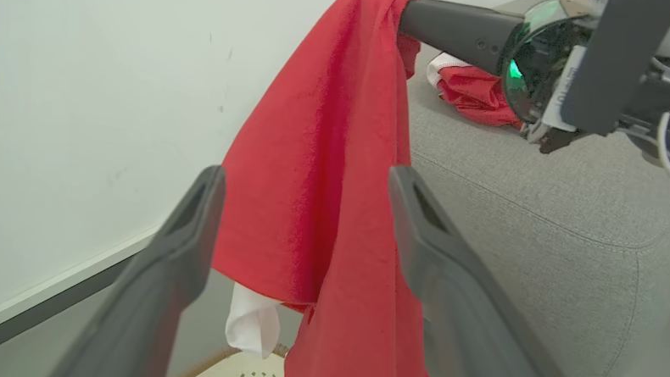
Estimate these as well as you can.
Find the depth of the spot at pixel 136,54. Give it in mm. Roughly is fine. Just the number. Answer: 555
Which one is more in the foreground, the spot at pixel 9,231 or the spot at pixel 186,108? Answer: spot at pixel 9,231
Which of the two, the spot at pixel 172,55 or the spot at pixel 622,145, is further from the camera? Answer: spot at pixel 172,55
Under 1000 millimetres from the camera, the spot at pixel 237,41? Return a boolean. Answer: true
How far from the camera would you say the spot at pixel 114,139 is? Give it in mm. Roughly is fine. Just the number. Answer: 588
